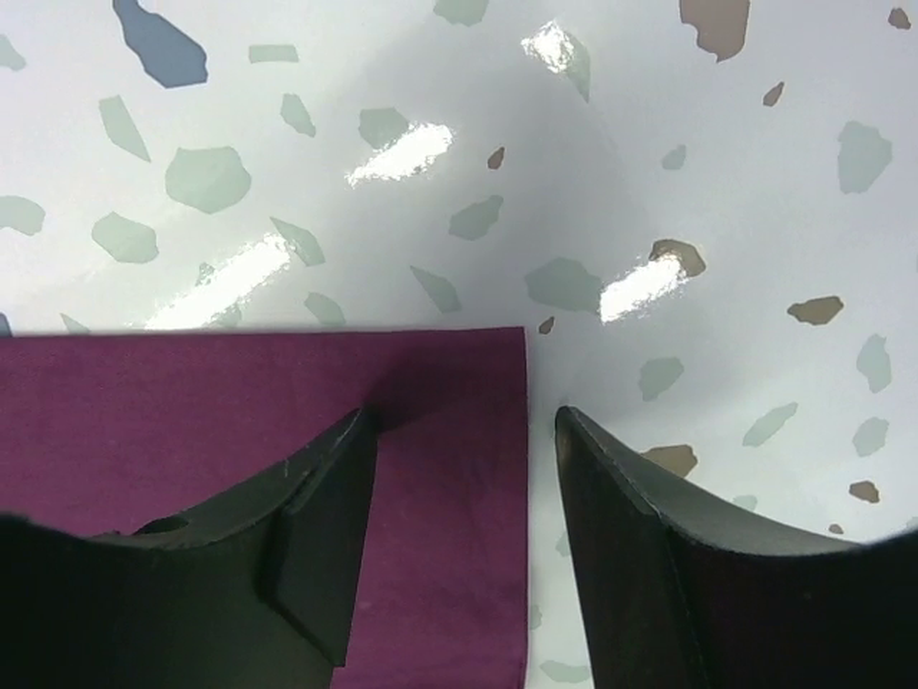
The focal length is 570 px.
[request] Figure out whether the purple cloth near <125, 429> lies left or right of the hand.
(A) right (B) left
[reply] (B) left
